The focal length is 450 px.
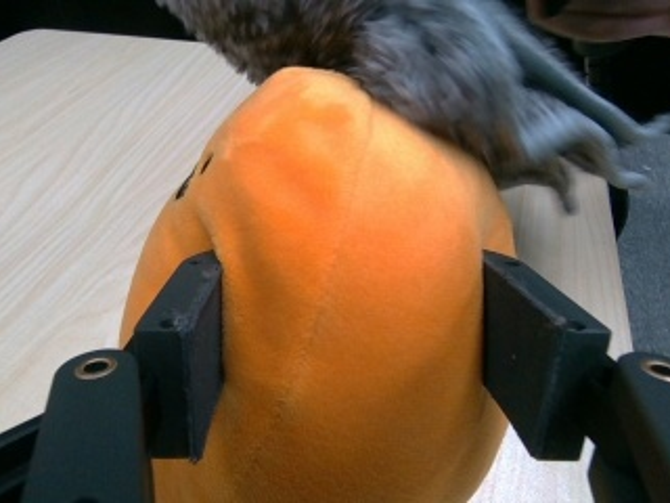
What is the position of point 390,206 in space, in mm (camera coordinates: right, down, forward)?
(10, -8, 82)

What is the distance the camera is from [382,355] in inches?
3.15

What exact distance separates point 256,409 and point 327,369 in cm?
1.5

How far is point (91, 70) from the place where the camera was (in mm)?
416

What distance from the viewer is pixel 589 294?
0.228 meters

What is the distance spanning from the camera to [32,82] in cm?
40.0

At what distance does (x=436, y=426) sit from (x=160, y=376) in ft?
0.168

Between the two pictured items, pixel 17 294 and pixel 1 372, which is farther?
pixel 17 294

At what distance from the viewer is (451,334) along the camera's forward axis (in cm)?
8.5

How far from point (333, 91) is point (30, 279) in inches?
8.78

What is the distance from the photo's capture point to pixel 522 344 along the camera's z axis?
8.0 centimetres

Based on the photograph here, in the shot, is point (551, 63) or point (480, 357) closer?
point (480, 357)

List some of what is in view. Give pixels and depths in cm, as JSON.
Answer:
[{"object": "orange plush toy", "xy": [336, 315], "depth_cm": 7.9}]

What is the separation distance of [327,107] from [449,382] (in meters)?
0.056

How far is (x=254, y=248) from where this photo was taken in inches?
3.24

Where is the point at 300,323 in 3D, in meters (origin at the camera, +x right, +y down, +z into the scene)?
(-0.006, 0.013, 0.079)

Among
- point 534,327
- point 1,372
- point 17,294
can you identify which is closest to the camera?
point 534,327

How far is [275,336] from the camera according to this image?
0.080m
